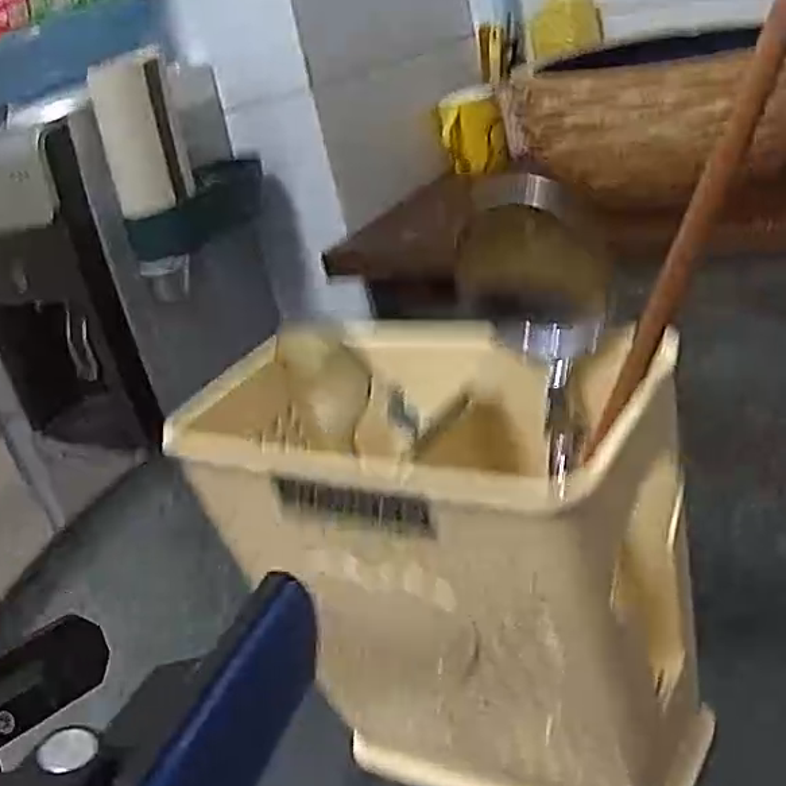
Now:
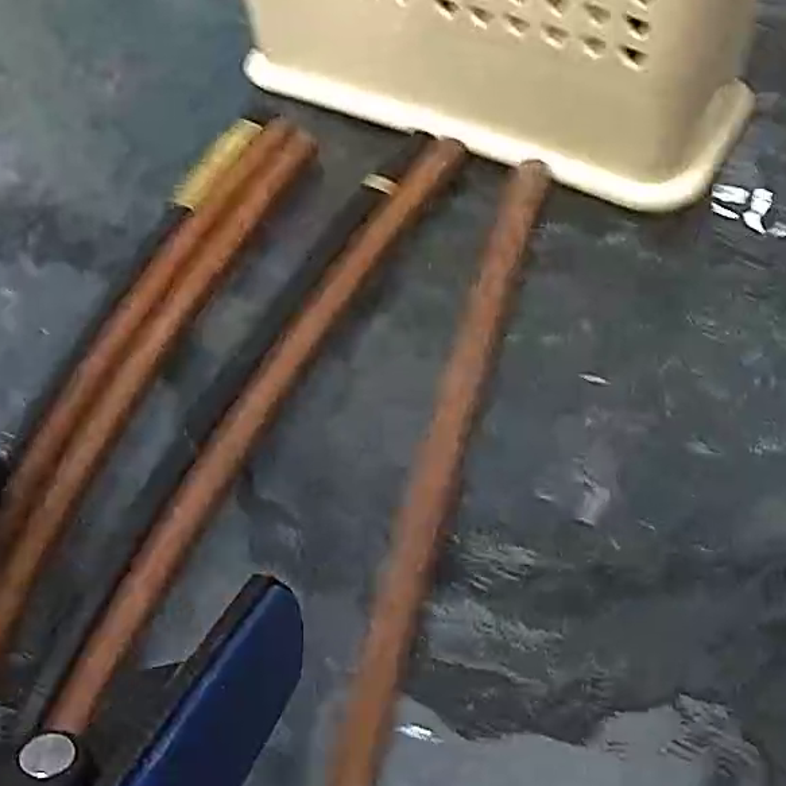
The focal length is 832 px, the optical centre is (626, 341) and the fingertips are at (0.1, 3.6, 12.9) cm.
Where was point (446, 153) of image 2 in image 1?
out of view
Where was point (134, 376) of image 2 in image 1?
out of view
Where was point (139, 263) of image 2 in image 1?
out of view
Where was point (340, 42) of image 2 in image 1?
[411, 746]
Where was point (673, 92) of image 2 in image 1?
[639, 778]
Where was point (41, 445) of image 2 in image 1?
out of view
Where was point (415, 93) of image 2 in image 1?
[471, 778]
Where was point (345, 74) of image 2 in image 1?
[421, 759]
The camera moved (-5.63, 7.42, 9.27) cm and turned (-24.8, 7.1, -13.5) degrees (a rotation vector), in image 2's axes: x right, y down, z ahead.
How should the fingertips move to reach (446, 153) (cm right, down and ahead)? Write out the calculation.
Match in image 1: out of view, so can't triangulate
Depth by eye ≈ 18.6 cm
Right of the camera ≈ -4.1 cm
Down from the camera ≈ -4.4 cm
Offset = (right, down, depth) - fingertips = (-4.1, -4.4, 18.6) - (0.1, 3.6, 12.9) = (-4.2, -8.0, 5.7) cm
Would the fingertips close on that exact spot? no
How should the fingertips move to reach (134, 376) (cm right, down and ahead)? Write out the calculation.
Match in image 1: out of view, so can't triangulate
Depth by eye ≈ 13.8 cm
Right of the camera ≈ -9.3 cm
Down from the camera ≈ 0.7 cm
Offset = (right, down, depth) - fingertips = (-9.3, 0.7, 13.8) - (0.1, 3.6, 12.9) = (-9.4, -2.9, 0.9) cm
Would the fingertips close on that exact spot? no
